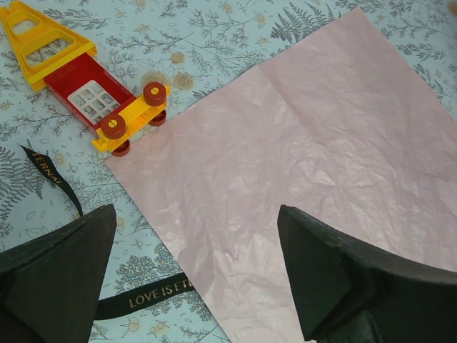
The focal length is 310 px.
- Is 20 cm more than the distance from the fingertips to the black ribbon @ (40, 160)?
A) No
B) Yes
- A
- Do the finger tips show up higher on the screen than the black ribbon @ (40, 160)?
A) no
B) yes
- A
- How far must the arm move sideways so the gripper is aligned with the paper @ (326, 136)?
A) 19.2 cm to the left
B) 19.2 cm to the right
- B
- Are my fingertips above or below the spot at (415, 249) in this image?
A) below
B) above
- B
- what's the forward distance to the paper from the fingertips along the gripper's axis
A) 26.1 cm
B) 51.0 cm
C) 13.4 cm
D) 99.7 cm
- A
